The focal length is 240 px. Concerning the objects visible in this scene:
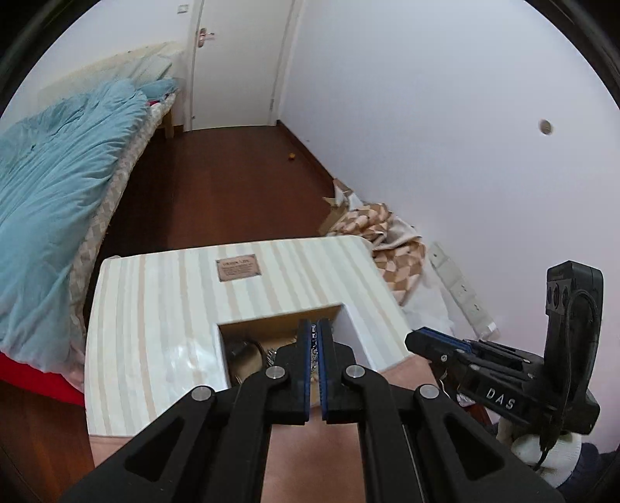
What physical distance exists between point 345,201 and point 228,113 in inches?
67.50

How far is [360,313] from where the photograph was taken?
405mm

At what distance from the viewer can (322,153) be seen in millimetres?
1513

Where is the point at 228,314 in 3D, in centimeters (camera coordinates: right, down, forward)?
(-13.0, 8.2, 35.1)

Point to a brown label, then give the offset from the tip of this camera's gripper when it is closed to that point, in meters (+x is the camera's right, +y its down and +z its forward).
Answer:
[237, 267], offset (-0.132, -0.026, 0.282)

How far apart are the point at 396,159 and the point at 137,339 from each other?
108.1 cm

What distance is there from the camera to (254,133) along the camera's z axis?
1.944 meters

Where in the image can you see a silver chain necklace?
(315,350)

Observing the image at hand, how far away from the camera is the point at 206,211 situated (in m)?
1.136

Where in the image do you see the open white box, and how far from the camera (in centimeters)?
(348, 315), 31.4 centimeters

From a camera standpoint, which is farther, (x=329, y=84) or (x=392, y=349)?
(x=329, y=84)

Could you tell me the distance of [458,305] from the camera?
769mm

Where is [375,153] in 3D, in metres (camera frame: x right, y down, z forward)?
(0.312, -0.536, 1.044)

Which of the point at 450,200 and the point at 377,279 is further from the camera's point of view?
the point at 450,200

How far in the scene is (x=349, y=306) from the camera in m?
0.409

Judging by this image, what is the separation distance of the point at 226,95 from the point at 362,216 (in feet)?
6.157

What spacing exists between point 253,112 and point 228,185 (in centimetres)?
119.2

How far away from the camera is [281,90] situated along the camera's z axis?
185.1 centimetres

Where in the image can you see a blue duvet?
(50, 185)

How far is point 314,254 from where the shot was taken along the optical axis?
1.553 feet

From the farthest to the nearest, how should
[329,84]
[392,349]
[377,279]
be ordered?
[329,84]
[377,279]
[392,349]
